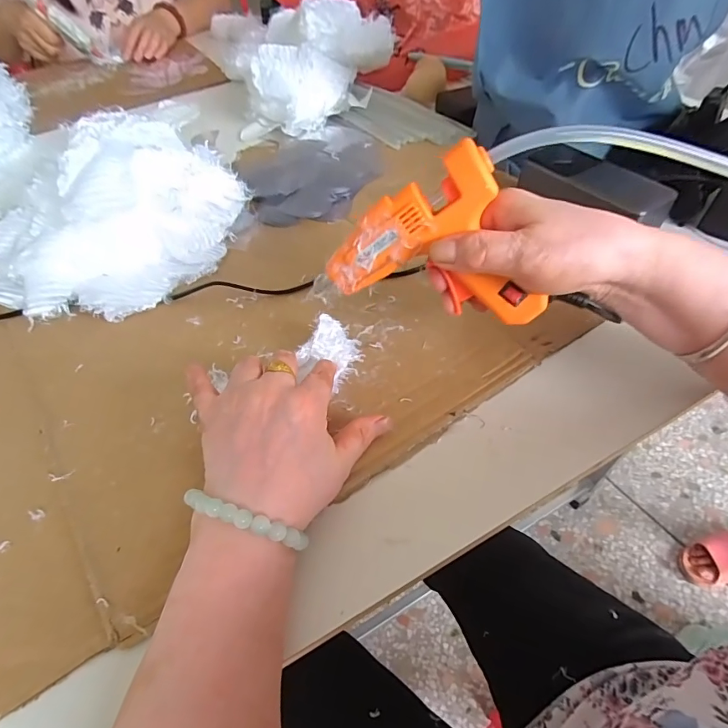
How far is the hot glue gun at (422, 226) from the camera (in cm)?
27.3
